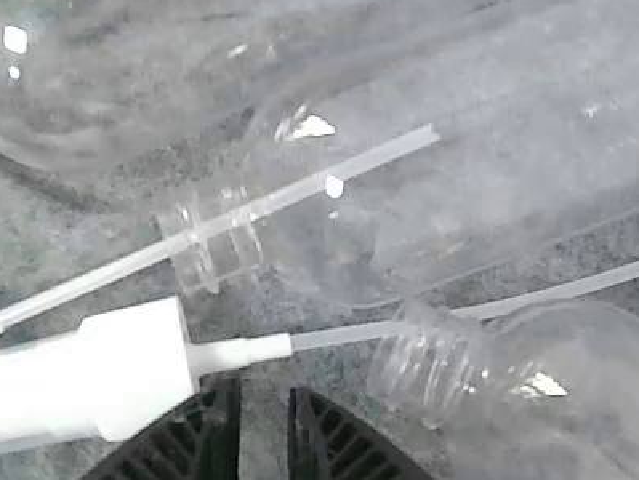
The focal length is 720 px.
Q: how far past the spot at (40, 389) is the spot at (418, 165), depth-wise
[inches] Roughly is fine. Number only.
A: 1
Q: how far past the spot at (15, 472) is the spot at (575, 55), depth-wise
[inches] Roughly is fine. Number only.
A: 1
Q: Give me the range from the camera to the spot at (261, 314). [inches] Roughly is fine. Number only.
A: 6
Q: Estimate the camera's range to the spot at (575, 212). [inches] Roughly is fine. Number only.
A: 6
